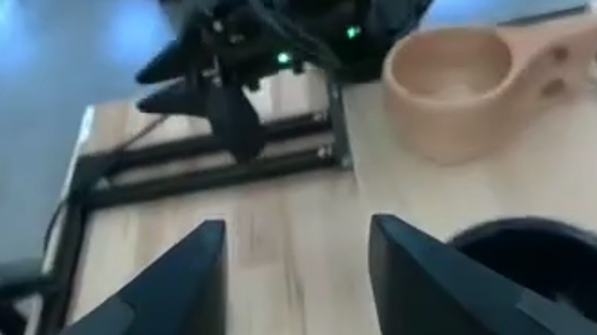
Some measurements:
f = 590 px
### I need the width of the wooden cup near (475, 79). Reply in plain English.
The width across the wooden cup near (475, 79) works out to 84 millimetres.

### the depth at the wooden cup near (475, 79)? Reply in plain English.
Relative to the camera, the wooden cup near (475, 79) sits at a depth of 454 millimetres.

